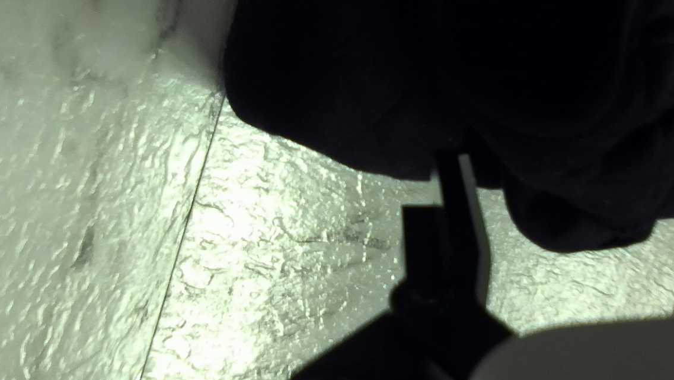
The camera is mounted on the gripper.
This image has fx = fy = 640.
Question: Am I right that point column 184, row 179 is closer to the camera than point column 403, row 53, or not?
Answer: no

Question: How far are point column 348, row 351 and point column 403, row 53 from each other?
Answer: The distance is about 9.1 cm.

Question: Estimate the distance between the camera and point column 348, row 351.
Answer: 9.9 cm or so.

Question: Point column 141, row 226 closer than 30 cm to the lens?
Answer: yes

